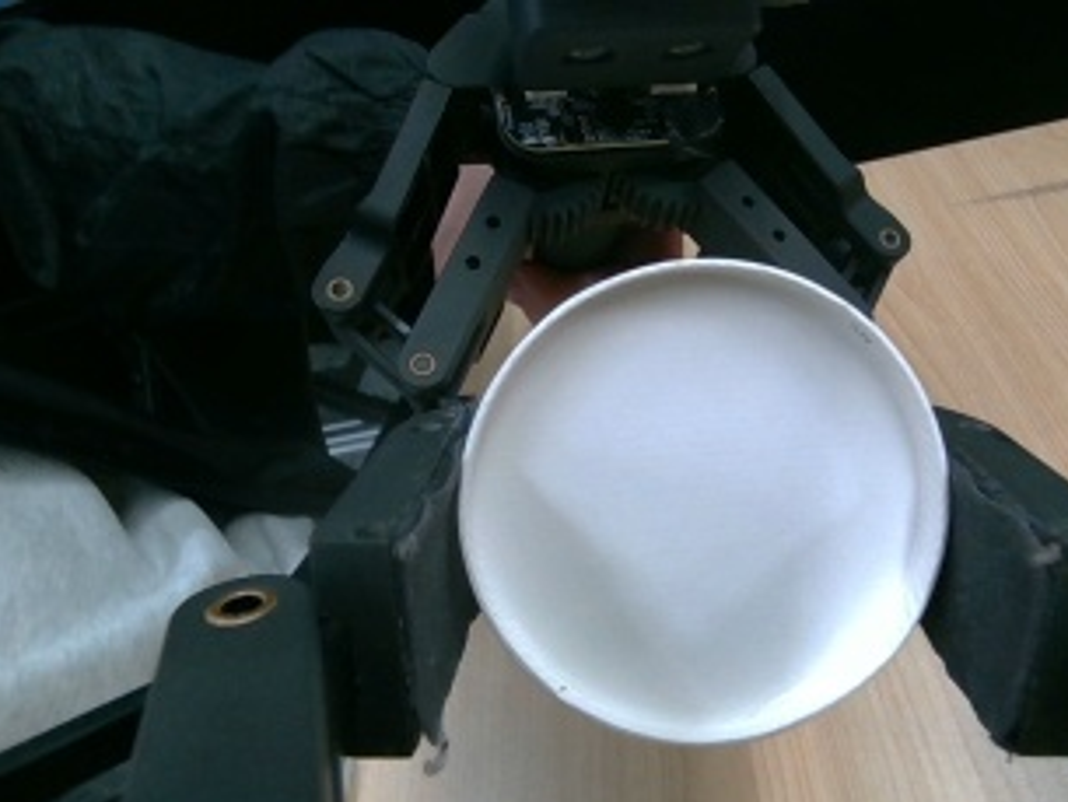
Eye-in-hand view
the paper cup at (x=705, y=453) est. width: 5 centimeters
the paper cup at (x=705, y=453) observed depth: 8 centimeters
